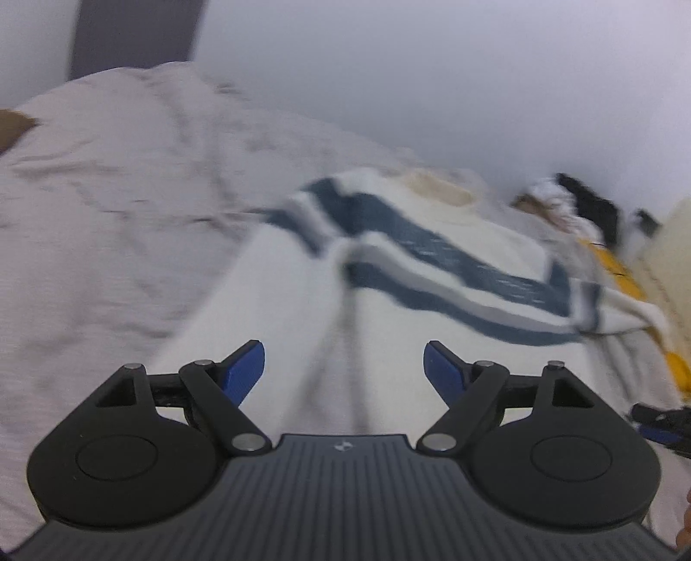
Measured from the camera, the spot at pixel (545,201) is 1.06 meters away.
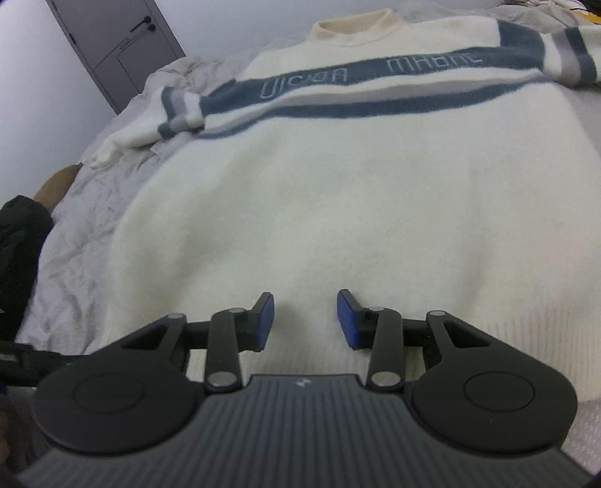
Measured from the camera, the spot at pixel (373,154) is 0.21 meters away.
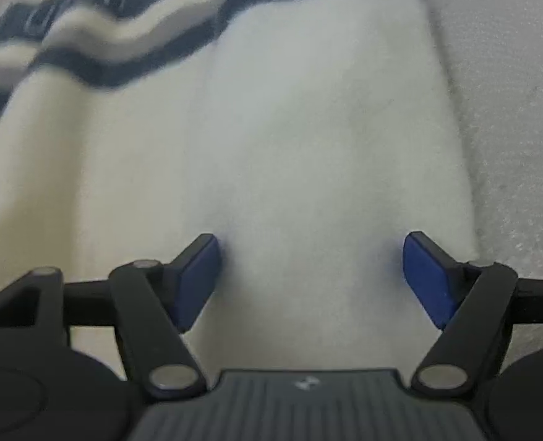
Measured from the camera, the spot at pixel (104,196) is 0.23 meters away.
